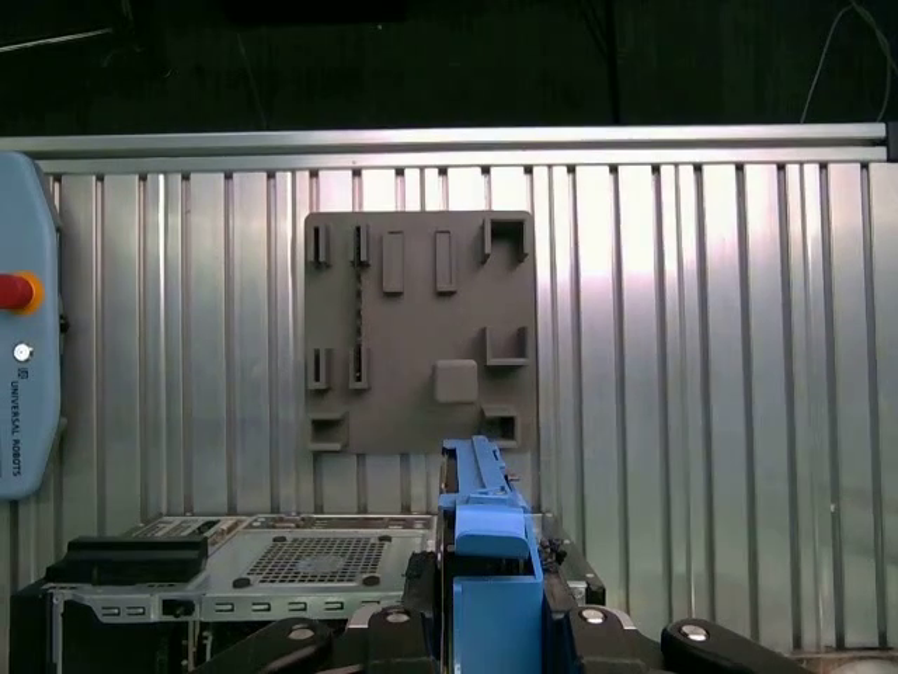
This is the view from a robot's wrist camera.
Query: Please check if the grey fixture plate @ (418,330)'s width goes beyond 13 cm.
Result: yep
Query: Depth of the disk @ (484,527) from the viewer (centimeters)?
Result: 13.5 cm
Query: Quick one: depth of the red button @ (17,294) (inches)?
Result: 17.4 in
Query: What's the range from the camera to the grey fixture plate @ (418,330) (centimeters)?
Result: 49.7 cm
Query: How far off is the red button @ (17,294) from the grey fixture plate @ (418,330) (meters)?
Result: 0.327 m
